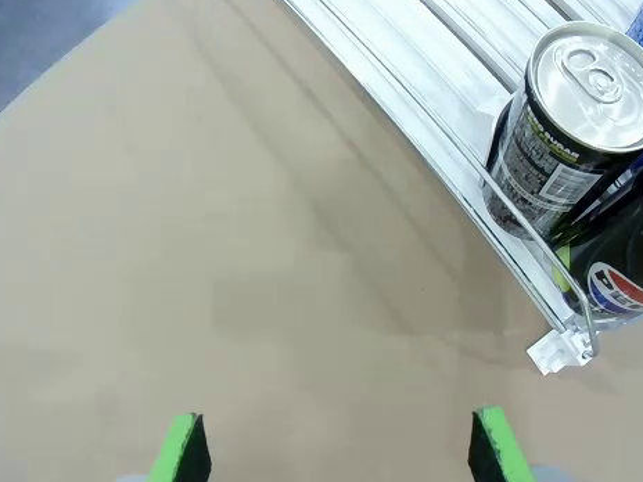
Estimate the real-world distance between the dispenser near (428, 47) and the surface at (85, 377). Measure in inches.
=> 11.5
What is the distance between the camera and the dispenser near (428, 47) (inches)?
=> 11.2
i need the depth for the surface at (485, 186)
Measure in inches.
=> 9.7
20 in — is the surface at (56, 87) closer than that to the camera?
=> yep
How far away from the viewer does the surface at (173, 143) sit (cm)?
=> 30.3
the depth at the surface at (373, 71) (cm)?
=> 28.6
